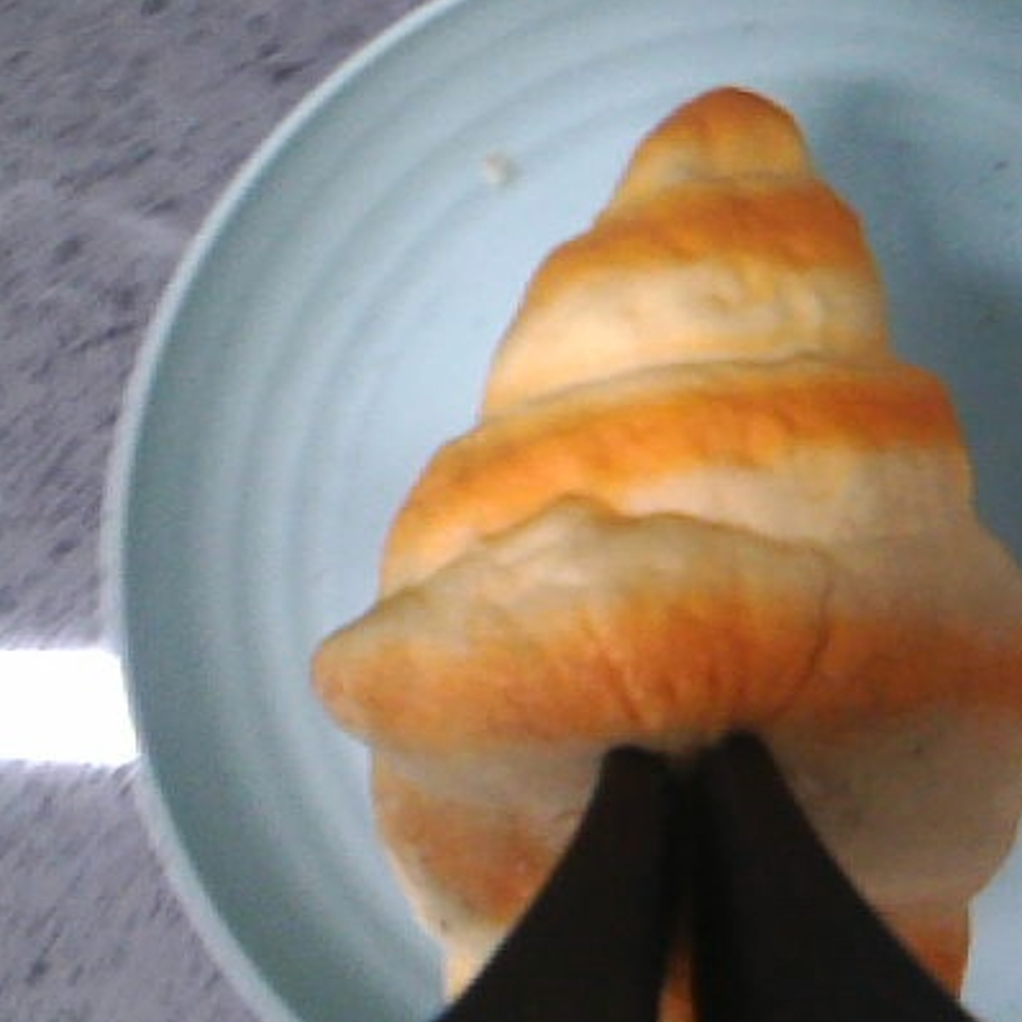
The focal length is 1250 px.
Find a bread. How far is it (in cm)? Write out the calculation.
Position in the image: (700, 526)
Edges: (370, 744), (972, 478)
Size in the image = sqrt((972 - 370)**2 + (744 - 478)**2) = 658 px
Actual size ~ 6.5 cm
Distance = focal length * actual size / size in the image = 1250 * 6.5 / 658 = 12.3 cm
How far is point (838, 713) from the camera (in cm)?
11.3
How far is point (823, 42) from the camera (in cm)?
19.4
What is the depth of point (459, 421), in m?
0.20
